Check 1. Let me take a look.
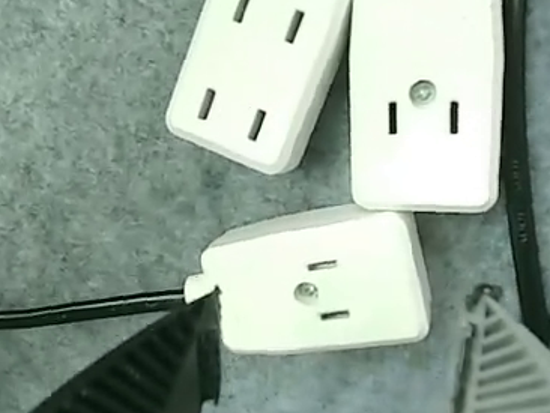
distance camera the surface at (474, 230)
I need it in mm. Approximately 159 mm.
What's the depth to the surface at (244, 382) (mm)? Approximately 182 mm.
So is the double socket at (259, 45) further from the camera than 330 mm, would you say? No.
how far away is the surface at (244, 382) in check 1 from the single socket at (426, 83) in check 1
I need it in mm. Approximately 93 mm.
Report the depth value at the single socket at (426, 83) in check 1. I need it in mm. Approximately 137 mm.
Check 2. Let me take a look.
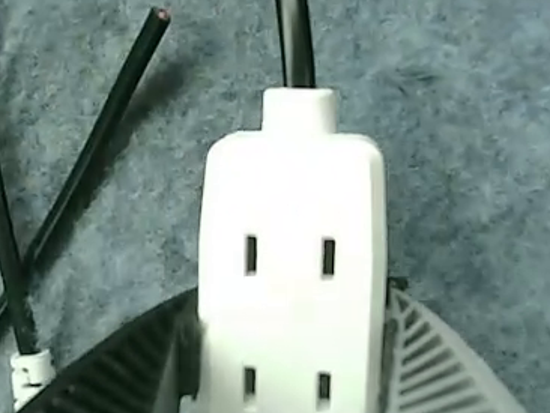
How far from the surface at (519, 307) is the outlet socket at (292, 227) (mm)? Approximately 59 mm.
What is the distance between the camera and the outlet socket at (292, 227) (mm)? Approximately 107 mm.
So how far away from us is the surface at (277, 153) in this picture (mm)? Approximately 107 mm.
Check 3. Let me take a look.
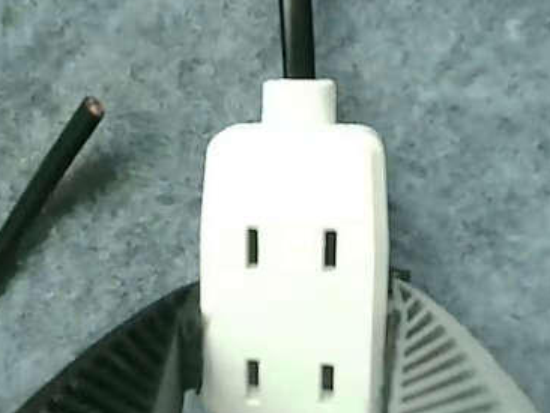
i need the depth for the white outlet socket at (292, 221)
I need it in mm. Approximately 103 mm.
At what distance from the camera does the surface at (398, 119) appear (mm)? Approximately 119 mm.
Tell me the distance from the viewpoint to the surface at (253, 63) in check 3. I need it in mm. Approximately 120 mm.
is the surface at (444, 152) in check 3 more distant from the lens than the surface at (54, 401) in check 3 Yes.
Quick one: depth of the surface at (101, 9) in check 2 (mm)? Approximately 143 mm.
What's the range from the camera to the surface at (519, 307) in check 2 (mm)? Approximately 140 mm.
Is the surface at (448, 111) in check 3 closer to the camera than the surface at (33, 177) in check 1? Yes.
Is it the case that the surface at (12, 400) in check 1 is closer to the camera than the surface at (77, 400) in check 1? No.
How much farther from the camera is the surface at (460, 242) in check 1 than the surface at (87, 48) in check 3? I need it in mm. 37 mm.
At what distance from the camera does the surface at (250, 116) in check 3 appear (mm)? Approximately 122 mm.
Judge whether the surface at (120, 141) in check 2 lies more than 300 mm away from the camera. No.
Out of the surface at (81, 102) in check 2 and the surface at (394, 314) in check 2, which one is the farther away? The surface at (81, 102) in check 2.
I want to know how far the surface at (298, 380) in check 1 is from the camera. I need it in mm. Approximately 179 mm.
